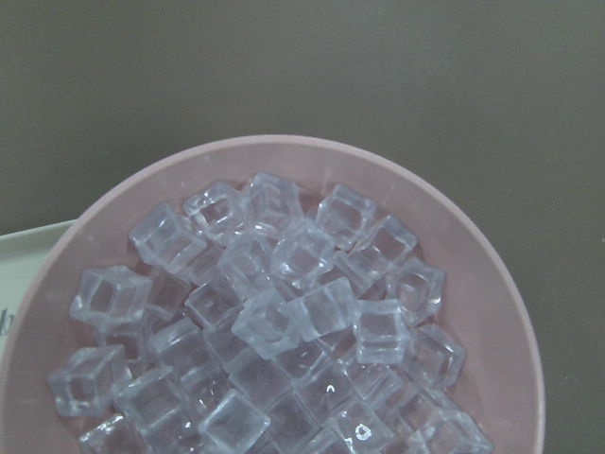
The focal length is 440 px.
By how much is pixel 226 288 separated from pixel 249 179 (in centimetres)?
5.3

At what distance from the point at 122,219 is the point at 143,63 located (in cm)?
14.1

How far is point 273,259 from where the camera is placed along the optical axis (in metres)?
0.204

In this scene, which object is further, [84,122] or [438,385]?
[84,122]

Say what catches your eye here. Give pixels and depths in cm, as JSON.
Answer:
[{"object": "ice", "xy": [284, 311], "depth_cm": 20.1}]

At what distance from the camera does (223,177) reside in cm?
19.8

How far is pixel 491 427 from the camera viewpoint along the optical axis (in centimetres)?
19.0

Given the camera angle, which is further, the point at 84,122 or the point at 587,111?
the point at 587,111

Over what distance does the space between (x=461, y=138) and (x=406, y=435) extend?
18.9 cm

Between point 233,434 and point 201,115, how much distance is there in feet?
0.607

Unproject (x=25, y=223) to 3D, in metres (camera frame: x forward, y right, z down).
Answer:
(0.257, -0.163, -0.003)

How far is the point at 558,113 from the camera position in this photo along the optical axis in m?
0.303

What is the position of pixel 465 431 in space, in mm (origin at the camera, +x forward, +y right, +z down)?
(188, 70, 87)

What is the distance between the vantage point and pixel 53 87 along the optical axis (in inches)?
10.65

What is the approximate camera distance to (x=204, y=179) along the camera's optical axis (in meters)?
0.194

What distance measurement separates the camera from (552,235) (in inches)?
11.38

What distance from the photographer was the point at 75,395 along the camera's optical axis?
0.176m
